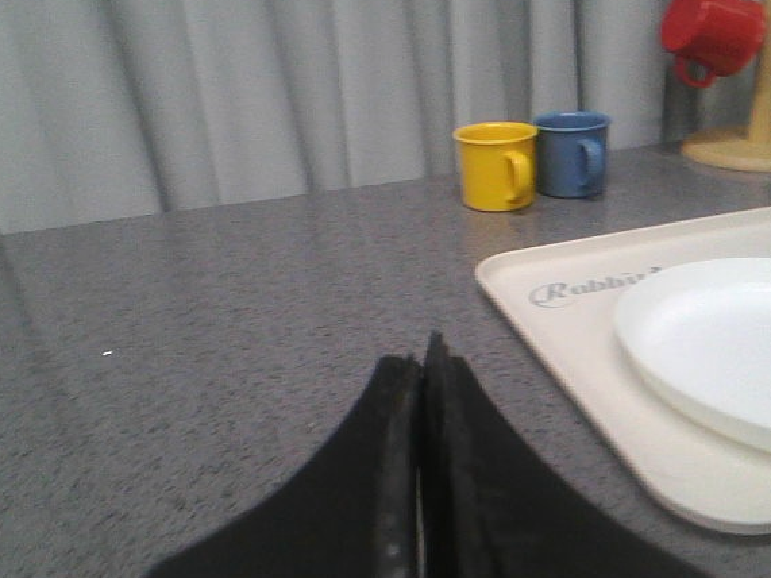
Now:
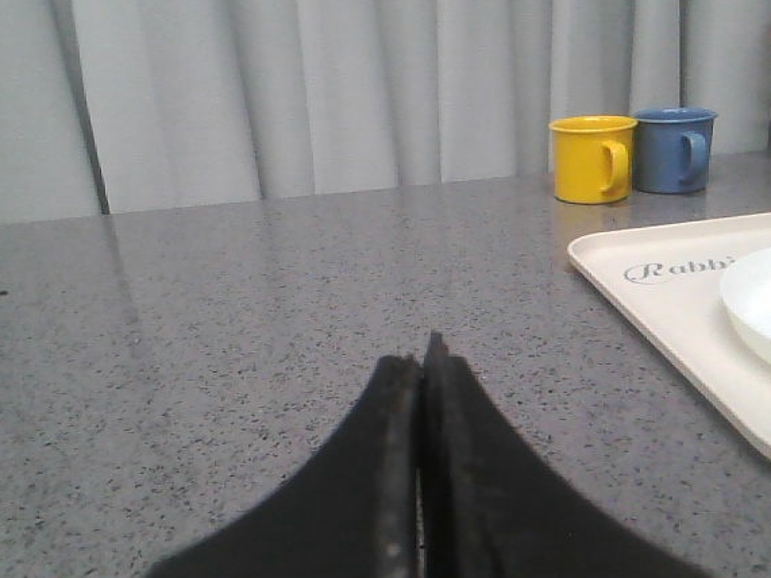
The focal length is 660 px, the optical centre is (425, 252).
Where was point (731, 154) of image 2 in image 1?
[627, 149]
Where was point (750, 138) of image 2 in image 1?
[644, 132]
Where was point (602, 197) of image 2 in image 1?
[508, 205]
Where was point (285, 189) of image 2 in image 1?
[187, 200]
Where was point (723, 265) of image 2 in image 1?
[621, 283]
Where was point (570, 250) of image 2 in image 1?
[479, 273]
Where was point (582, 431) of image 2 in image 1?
hidden
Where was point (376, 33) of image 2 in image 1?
[275, 37]
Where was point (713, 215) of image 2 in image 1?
[611, 224]
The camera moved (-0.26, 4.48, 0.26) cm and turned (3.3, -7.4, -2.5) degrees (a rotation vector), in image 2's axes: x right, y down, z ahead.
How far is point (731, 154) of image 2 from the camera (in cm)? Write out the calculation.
Same point in image 1: (627, 149)
Lens distortion: small
Without the rotation = (627, 149) rotated by (-3.3, 7.4, 2.5) degrees = (727, 195)
Disparity in y = 195 - 154 = 41 px
Pixels from centre = 195 - 252 = -57 px
Depth = (focal length × move down - pixels from centre × move ahead) / disparity = (660 × 4.48 - (-57) × 0.26) / 41 = (2956.8 - (-14.82)) / 41 = 2971.62 / 41 = 72.5 cm
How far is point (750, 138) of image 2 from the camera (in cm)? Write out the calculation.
Same point in image 1: (644, 132)
Lens distortion: small
Without the rotation = (644, 132) rotated by (-3.3, 7.4, 2.5) degrees = (746, 178)
Disparity in y = 178 - 138 = 40 px
Pixels from centre = 178 - 252 = -74 px
Depth = (focal length × move down - pixels from centre × move ahead) / disparity = (660 × 4.48 - (-74) × 0.26) / 40 = (2956.8 - (-19.24)) / 40 = 2976.04 / 40 = 74.4 cm
